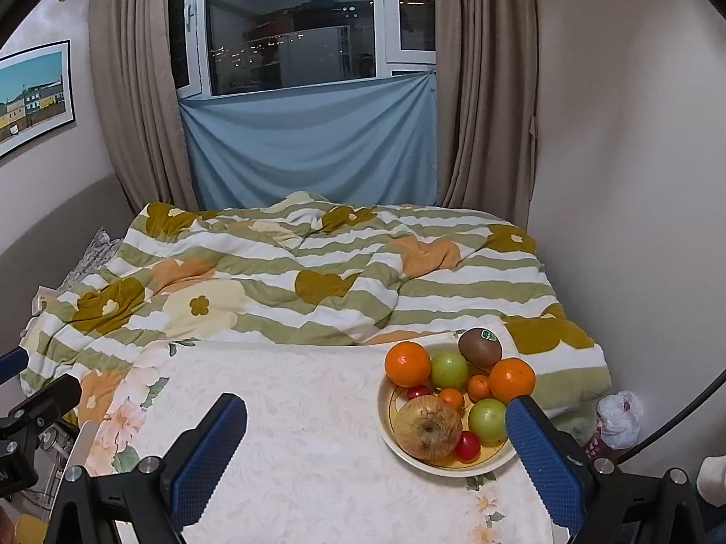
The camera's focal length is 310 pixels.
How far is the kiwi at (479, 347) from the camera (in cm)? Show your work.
True span ≈ 4.9 cm
Endpoints: (466, 359), (495, 334)
Apparent span = √((495 − 466)² + (359 − 334)²) = 38 px
Distance = focal length × true span / apparent span = 310 × 4.9 / 38 = 40.0 cm
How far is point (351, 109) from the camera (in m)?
1.26
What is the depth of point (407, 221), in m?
1.18
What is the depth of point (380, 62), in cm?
110.3
